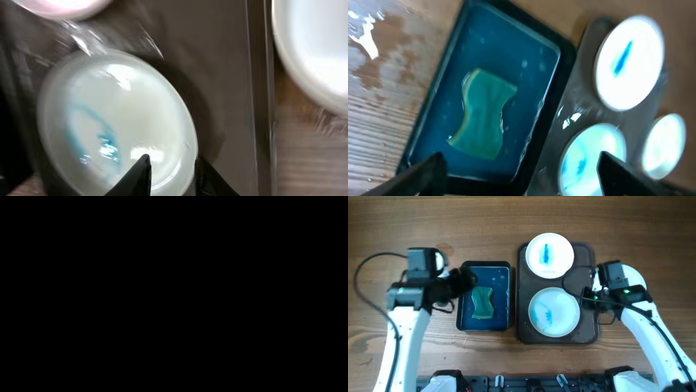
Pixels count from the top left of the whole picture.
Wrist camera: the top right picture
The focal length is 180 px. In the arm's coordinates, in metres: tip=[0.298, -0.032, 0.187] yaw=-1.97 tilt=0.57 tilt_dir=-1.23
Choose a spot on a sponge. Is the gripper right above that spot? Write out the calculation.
Sponge: at (481, 121)
Going straight down, the gripper lands at: (469, 113)
Error right in the picture ≈ 0.016 m
Error up in the picture ≈ -0.012 m
Picture right, in the arm's axes = (cos(yaw), sin(yaw)) = (cos(-1.97), sin(-1.97)) = (-0.389, -0.921)
Picture up, in the arm's axes = (-sin(yaw), cos(yaw)) = (0.921, -0.389)
Move = error right · picture right + error up · picture up = 0.016 · (-0.389, -0.921) + (-0.012) · (0.921, -0.389) = (-0.017, -0.010) m
New position = tip + move = (0.298, -0.032) + (-0.017, -0.010) = (0.281, -0.042) m
Distance to move = √((-0.017)² + (-0.010)²) = 0.01972 m
Lined up (within 0.02 m)? 0.01972 < 0.02, so yes
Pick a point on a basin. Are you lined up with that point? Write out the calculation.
Basin: at (530, 74)
Going straight down, the gripper lands at: (469, 113)
Error right in the picture ≈ 0.103 m
Error up in the picture ≈ 0.060 m
Picture right, in the arm's axes = (cos(yaw), sin(yaw)) = (cos(-1.97), sin(-1.97)) = (-0.389, -0.921)
Picture up, in the arm's axes = (-sin(yaw), cos(yaw)) = (0.921, -0.389)
Move = error right · picture right + error up · picture up = 0.103 · (-0.389, -0.921) + 0.060 · (0.921, -0.389) = (0.015, -0.118) m
New position = tip + move = (0.298, -0.032) + (0.015, -0.118) = (0.313, -0.150) m
Distance to move = √(0.015² + (-0.118)²) = 0.119 m
Lined up (within 0.02 m)? 0.119 ≥ 0.02, so no
